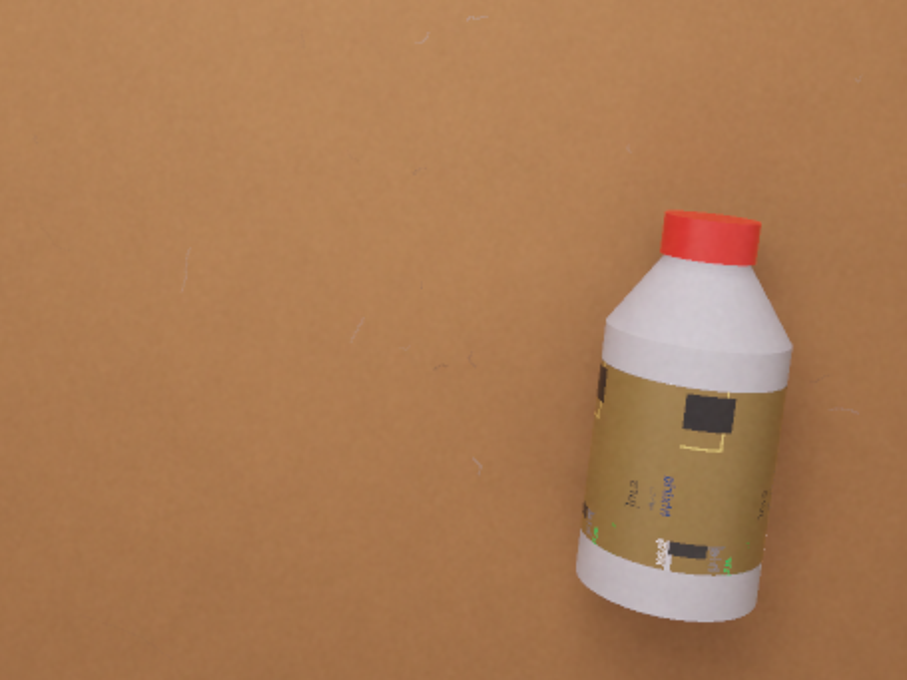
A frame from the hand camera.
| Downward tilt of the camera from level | 78° |
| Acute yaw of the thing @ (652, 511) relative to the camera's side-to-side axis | 84° |
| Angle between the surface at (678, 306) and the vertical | 44° |
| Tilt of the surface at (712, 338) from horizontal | 34° |
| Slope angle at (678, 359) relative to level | 24° |
